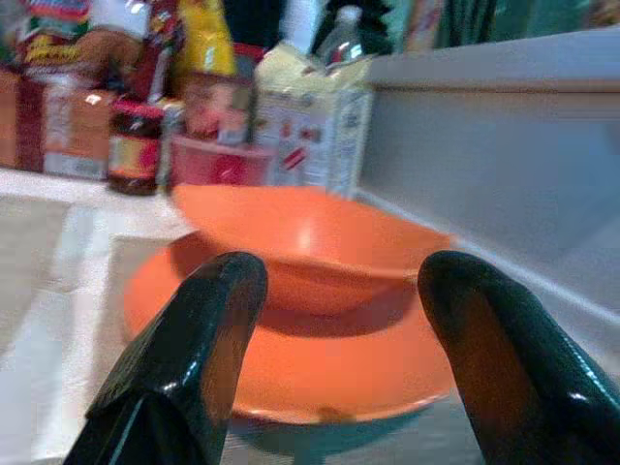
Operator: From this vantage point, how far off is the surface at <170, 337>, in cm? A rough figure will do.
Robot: 6 centimeters
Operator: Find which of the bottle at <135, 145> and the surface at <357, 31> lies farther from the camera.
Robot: The surface at <357, 31>
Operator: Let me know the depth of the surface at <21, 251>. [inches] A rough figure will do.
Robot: 11 inches
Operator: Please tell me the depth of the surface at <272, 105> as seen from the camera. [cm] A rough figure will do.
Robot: 48 centimeters
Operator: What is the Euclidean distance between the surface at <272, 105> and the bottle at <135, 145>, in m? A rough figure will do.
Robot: 0.17 meters
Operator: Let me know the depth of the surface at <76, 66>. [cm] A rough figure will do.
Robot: 43 centimeters
